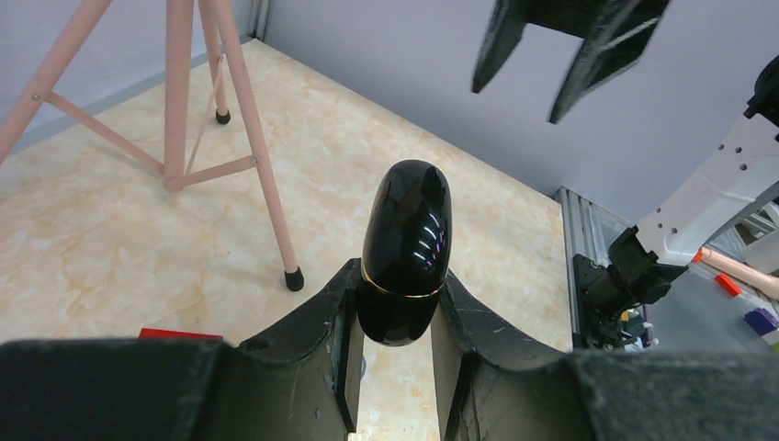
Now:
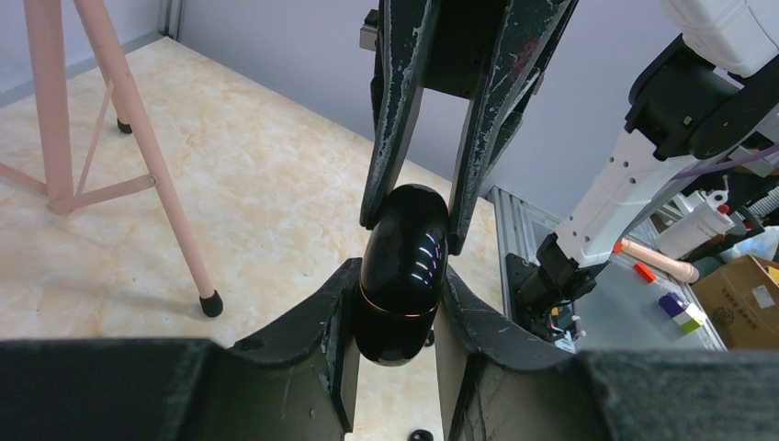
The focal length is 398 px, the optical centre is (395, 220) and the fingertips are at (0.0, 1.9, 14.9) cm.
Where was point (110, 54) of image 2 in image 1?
[230, 45]
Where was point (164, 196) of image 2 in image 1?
[263, 175]
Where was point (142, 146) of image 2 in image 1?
[248, 129]
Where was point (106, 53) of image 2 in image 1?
[227, 44]
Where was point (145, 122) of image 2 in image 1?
[252, 107]
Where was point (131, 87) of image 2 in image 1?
[243, 74]
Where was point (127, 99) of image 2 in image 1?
[240, 84]
